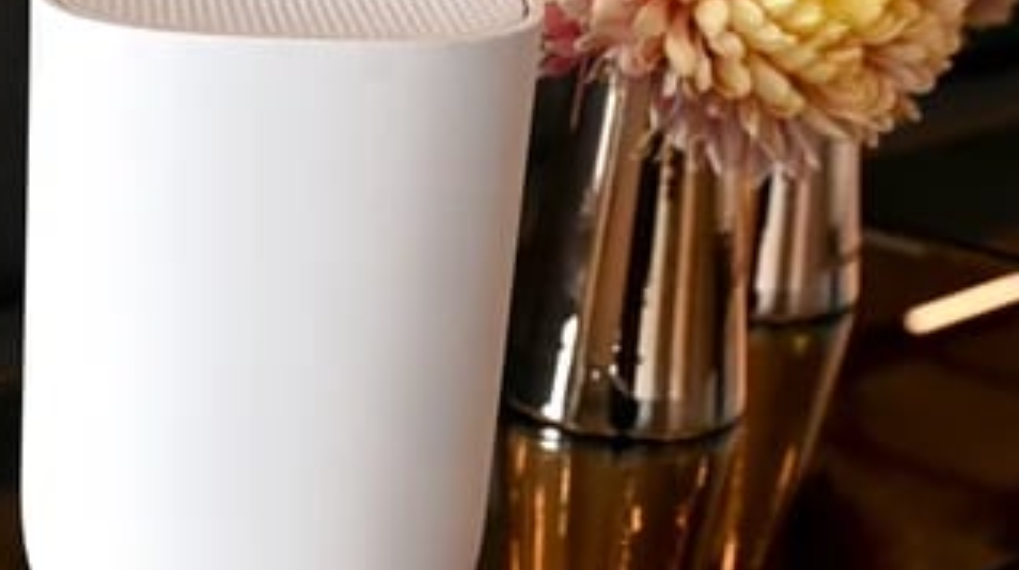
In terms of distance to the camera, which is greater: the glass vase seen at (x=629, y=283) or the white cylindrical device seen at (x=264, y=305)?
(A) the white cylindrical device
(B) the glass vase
B
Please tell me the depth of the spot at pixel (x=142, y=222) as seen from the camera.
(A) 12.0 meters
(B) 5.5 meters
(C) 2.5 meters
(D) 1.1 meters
D
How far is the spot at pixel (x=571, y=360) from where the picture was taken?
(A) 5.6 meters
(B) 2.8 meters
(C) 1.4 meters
C
